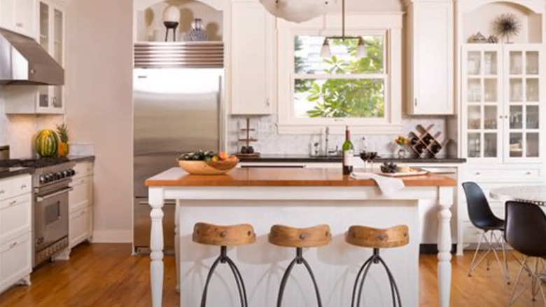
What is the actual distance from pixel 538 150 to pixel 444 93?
3.86ft

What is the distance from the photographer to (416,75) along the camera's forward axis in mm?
6168

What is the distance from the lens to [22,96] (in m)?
5.50

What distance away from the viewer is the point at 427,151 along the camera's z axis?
6359 mm

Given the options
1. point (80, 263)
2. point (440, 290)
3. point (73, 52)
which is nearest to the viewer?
point (440, 290)

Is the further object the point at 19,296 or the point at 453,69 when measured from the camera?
the point at 453,69

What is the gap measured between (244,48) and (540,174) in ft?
11.3

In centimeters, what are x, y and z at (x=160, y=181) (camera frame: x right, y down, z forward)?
(-69, 17, 348)

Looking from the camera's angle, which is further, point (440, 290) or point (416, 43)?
point (416, 43)

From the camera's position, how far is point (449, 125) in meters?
6.44

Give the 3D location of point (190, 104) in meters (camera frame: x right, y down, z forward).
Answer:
(-0.85, -0.51, 5.86)

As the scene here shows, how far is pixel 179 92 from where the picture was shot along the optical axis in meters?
5.86

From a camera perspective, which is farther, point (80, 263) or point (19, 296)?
point (80, 263)

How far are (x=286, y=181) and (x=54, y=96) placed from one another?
3582 mm

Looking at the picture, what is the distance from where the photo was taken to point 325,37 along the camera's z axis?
650 centimetres

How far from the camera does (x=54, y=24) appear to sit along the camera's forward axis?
612 cm

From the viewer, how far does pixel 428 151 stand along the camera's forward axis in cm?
634

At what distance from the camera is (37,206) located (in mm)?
4898

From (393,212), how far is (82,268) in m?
3.12

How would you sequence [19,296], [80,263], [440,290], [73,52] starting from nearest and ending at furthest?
[440,290] → [19,296] → [80,263] → [73,52]

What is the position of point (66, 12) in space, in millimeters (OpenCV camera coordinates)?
(-2326, -1584, 6395)

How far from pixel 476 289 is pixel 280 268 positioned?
182 centimetres

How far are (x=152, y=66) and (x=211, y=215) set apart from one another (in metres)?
2.69
